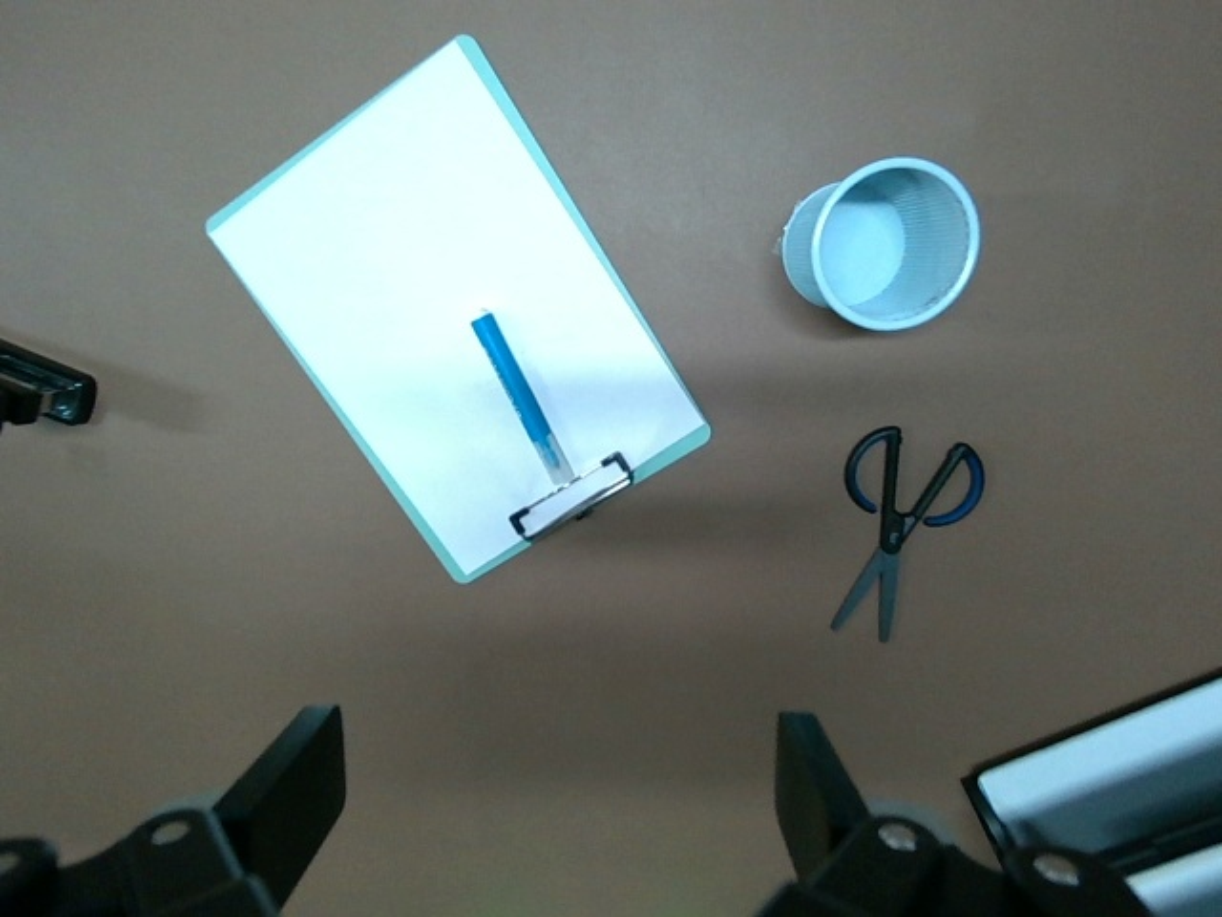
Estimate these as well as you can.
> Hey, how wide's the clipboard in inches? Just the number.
12.0
